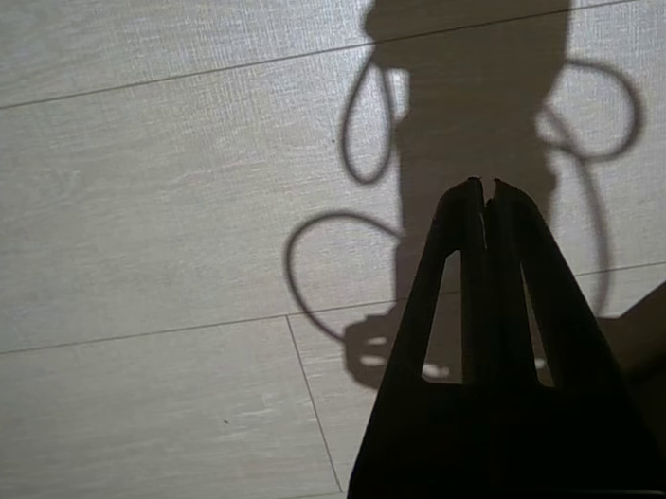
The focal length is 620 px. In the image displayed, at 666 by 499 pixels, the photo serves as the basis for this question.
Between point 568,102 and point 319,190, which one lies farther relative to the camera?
point 319,190

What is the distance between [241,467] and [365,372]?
0.532 ft

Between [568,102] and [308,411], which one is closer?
[568,102]

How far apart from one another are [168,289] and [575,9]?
372mm

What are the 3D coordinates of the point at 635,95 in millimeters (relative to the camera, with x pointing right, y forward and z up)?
(208, 396, 107)

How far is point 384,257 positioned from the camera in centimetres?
47.9

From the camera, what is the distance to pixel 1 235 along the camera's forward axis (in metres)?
0.53

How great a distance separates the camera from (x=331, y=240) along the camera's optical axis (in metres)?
0.48

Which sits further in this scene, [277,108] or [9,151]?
[9,151]

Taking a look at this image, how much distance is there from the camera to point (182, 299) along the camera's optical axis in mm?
525

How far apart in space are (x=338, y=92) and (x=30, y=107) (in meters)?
0.22

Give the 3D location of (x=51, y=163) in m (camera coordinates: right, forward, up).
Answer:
(-0.204, 0.489, 0.064)

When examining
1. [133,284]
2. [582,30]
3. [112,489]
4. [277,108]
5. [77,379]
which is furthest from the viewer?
[112,489]

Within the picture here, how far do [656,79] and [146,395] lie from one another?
0.49m

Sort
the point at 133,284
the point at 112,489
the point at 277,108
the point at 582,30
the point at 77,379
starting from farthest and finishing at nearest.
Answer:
the point at 112,489
the point at 77,379
the point at 133,284
the point at 277,108
the point at 582,30

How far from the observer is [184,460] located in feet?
1.98

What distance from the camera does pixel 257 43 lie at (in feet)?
1.39

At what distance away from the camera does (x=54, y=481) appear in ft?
2.10

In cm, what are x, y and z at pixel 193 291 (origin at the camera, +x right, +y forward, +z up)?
(-10.9, 51.9, -3.3)

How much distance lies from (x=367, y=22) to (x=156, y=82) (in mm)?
153

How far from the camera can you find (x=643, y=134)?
406 millimetres

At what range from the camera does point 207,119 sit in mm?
453

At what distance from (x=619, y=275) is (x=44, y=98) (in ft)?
1.45
